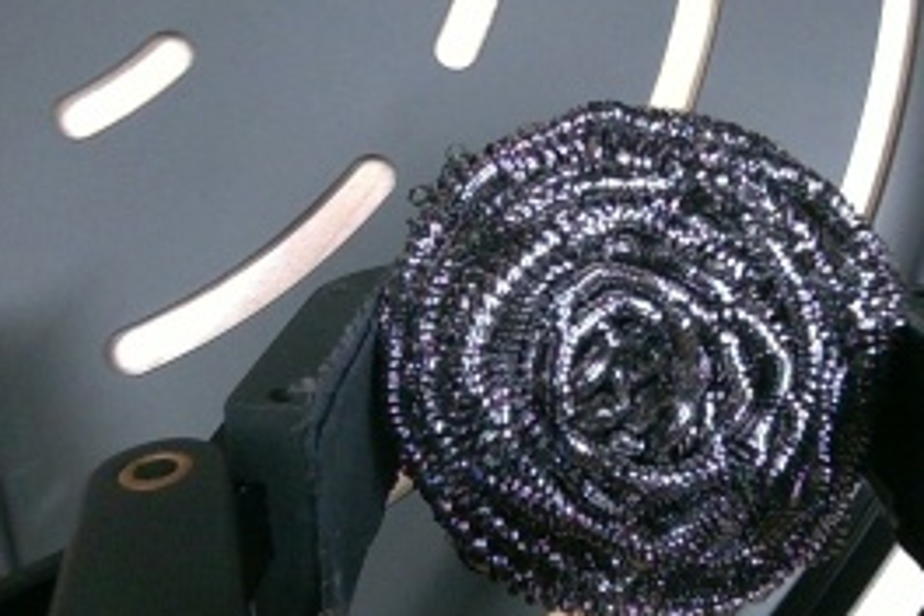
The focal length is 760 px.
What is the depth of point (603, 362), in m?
0.078
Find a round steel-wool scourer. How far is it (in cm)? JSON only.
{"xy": [642, 299], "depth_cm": 7.8}
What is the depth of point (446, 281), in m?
0.080
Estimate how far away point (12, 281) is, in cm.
12.7
